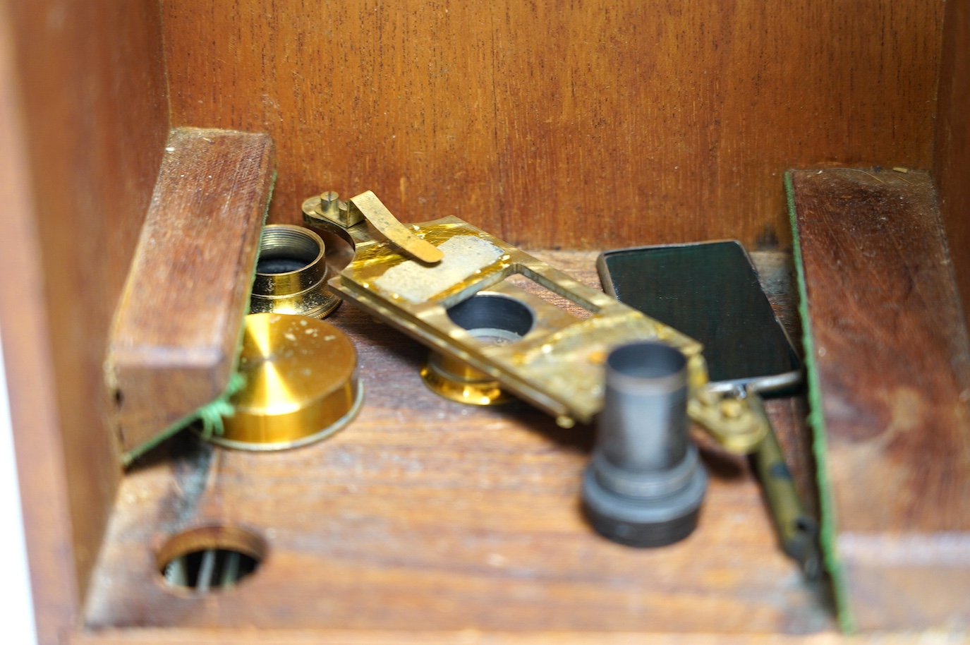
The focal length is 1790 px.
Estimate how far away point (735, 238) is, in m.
0.486
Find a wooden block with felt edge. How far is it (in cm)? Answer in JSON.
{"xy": [189, 282], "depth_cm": 39.4}
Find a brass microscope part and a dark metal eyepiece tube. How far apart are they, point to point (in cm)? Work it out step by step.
Brass microscope part: at (544, 346), depth ≈ 39.9 cm
Dark metal eyepiece tube: at (645, 451), depth ≈ 36.0 cm
Offset in the image plane ≈ 2.8 cm
Depth offset = 39.9 − 36.0 = 3.9 cm
Total distance = √(offset in the image plane² + depth offset²) = √(2.8² + 3.9²) = 4.8 cm
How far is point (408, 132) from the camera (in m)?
0.471
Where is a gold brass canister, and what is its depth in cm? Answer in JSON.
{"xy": [291, 383], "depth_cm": 40.6}
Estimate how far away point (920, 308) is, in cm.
40.7
